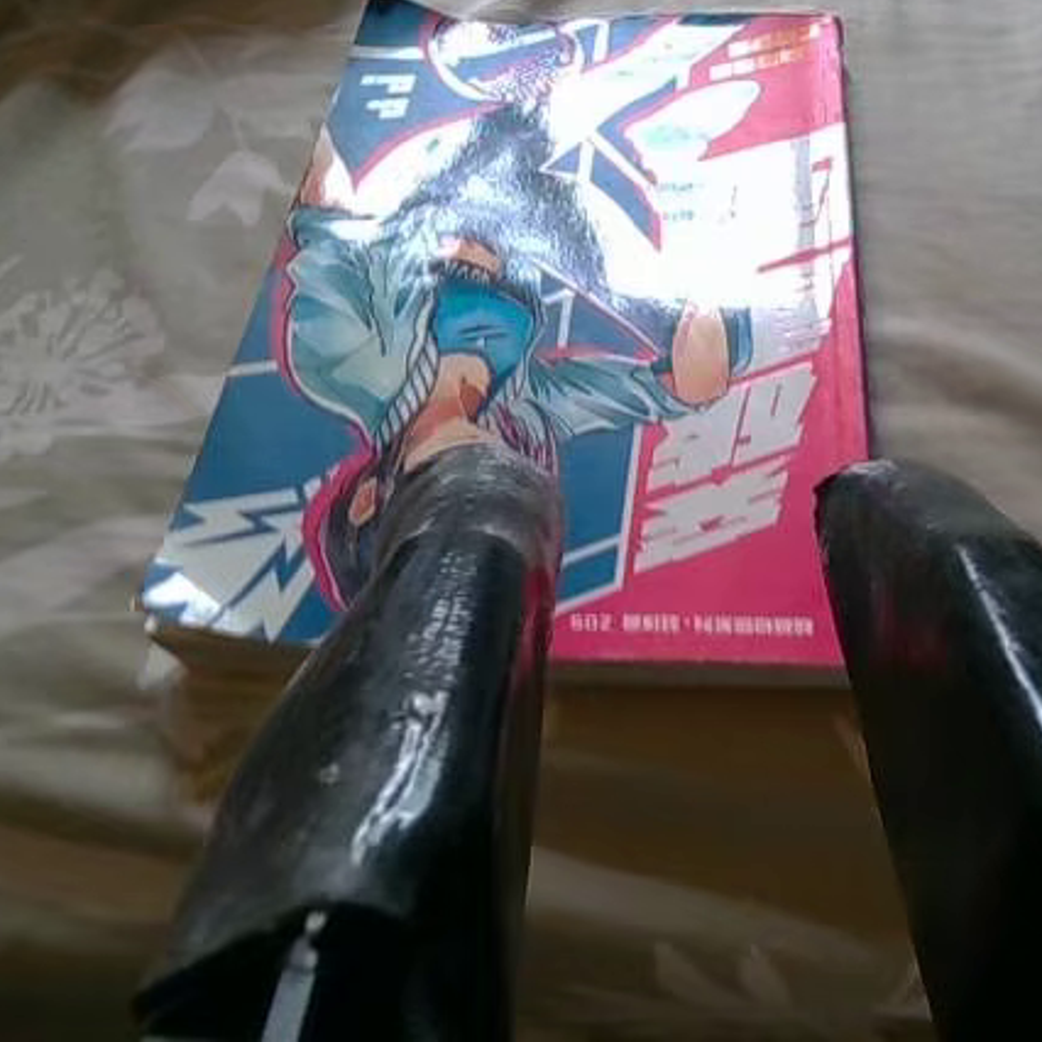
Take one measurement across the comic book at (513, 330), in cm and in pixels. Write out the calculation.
True size ≈ 15.2 cm
Endpoints: (251, 322), (860, 341)
Size in the image = √((860 - 251)² + (341 - 322)²) = 609 px
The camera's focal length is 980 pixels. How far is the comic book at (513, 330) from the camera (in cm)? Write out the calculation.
Depth = focal length · true size / size in the image = 980 · 15.2 / 609 = 24.5 cm
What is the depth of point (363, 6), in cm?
33.0
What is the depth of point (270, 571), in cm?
21.1
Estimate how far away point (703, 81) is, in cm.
29.2
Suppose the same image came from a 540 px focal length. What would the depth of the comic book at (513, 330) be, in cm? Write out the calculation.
Depth = focal length · true size / size in the image = 540 · 15.2 / 609 = 13.5 cm
